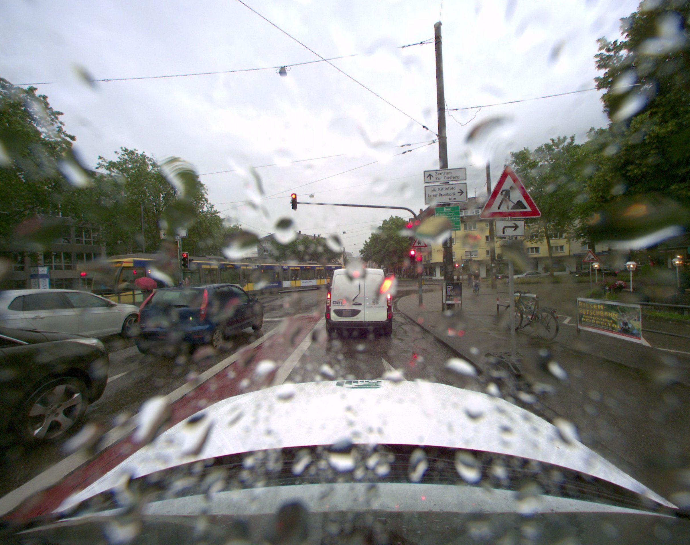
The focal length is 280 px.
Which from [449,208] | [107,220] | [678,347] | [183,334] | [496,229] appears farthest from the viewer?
[107,220]

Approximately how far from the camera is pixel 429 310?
1201cm

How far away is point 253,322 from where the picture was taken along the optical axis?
26.5ft

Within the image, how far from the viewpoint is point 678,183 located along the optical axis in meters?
11.8

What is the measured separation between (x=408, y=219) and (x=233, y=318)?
328 inches

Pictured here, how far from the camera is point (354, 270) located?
7.03 meters

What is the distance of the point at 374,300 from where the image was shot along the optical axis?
693 cm

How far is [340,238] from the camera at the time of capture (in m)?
7.02

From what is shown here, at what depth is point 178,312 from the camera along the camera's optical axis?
18.3 ft

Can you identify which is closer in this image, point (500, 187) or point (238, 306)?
point (500, 187)

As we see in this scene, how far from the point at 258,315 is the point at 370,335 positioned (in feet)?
11.7

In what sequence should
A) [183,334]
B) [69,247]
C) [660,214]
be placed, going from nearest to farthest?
1. [183,334]
2. [660,214]
3. [69,247]

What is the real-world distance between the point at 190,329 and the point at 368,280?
3975 millimetres

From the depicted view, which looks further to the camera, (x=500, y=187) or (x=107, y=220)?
(x=107, y=220)

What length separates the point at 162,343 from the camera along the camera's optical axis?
18.1 ft

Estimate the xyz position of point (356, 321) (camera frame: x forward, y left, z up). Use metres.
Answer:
(6.88, -0.30, -1.20)

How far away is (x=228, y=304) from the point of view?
6.59m

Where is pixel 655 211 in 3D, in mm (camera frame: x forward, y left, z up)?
(14305, -16655, 3238)

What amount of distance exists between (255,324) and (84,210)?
144 feet

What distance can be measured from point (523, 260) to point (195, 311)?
58.8 metres

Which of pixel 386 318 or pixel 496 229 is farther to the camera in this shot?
pixel 386 318

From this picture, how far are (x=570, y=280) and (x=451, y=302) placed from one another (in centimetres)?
2800

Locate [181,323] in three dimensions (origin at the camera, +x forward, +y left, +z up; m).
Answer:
(5.65, 3.25, -1.01)
